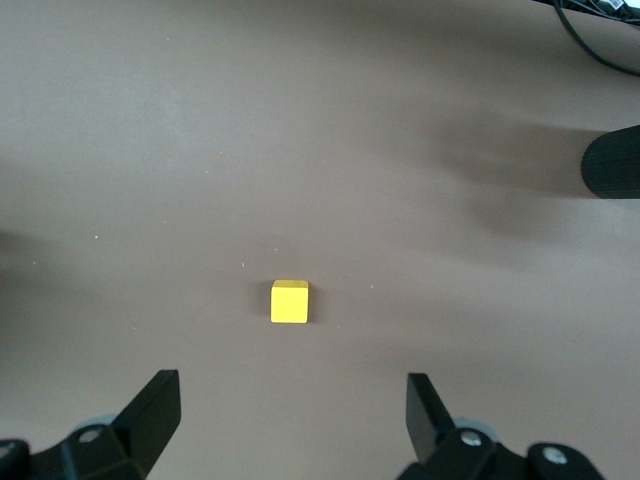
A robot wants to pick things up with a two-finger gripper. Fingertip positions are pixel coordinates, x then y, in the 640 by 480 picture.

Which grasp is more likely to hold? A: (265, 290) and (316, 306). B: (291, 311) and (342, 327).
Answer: A

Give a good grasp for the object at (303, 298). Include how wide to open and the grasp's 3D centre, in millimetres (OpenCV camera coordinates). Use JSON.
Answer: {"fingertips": [[267, 298], [315, 299]], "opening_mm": 69, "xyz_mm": [-44, 82, 556]}

